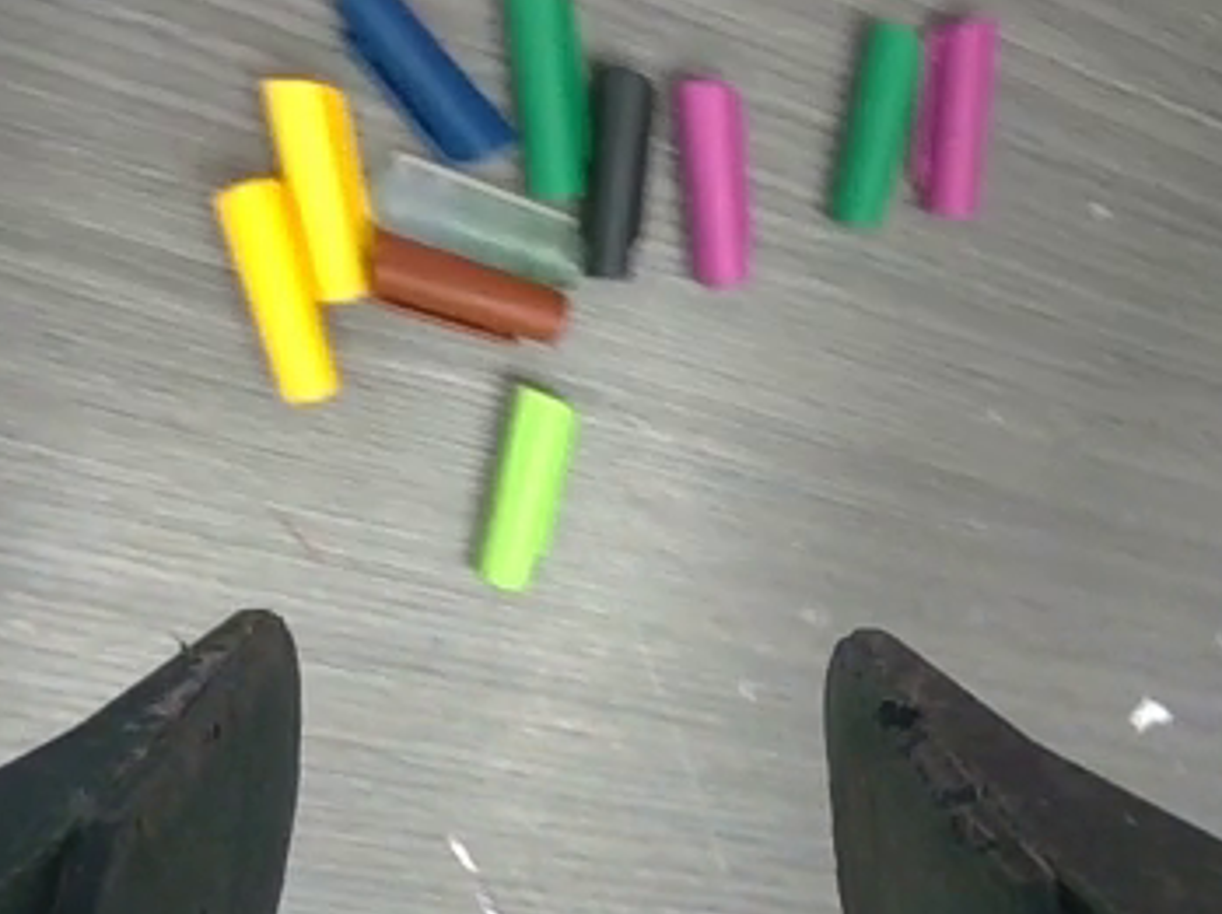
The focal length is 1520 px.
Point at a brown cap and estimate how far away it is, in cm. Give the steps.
Pixel: (432, 281)
Opposite edges: (371, 263), (565, 324)
Size in pixels = sqrt((565 - 371)^2 + (324 - 263)^2) = 203 px
True size ≈ 4.0 cm
Distance from the camera = focal length * true size / size in pixels = 1520 * 4.0 / 203 = 30.0 cm
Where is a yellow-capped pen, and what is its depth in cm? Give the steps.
Pixel: (257, 208)
Opposite edges: (246, 185), (318, 401)
Size in pixels = sqrt((318 - 246)^2 + (401 - 185)^2) = 228 px
True size ≈ 4.2 cm
Distance from the camera = focal length * true size / size in pixels = 1520 * 4.2 / 228 = 28.0 cm
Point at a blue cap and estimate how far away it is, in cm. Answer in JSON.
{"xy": [390, 43], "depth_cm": 27.8}
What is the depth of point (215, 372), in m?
0.291
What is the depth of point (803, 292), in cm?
32.7
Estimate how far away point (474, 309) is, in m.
0.295
